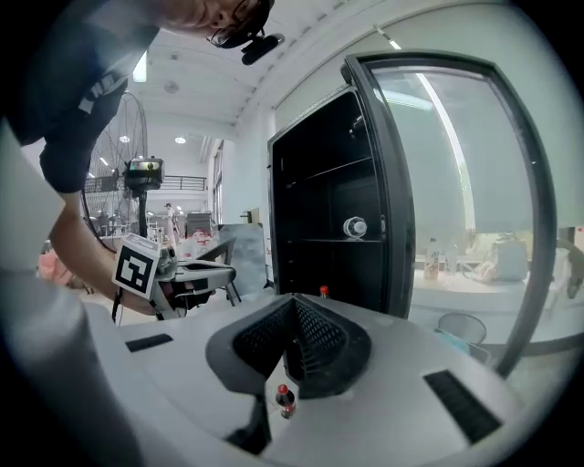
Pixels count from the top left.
Tell me if point (x=243, y=191) is beyond 99 centimetres from the camera. (Y/N)
=> Y
How far does point (x=377, y=129) lie from the point of view of this shot? A rough figure will do. Don't use digits.
=> sixteen centimetres
camera to point (x=182, y=143) distance pls
A rough figure will do. Don't use digits.
=> five hundred forty-one centimetres
What's the distance to point (x=187, y=120) from the camera position? A rough figure will do. Don't use digits.
=> one hundred ninety-three centimetres
distance camera point (x=354, y=220)
A rough figure will do. Don't use digits.
=> forty-one centimetres
Is the gap between the camera and point (x=347, y=247) smaller than 85 centimetres? (Y/N)
=> Y
I'd like the distance from the camera to point (x=189, y=209). A rough figure will do. Don't use digits.
=> six hundred twenty-seven centimetres
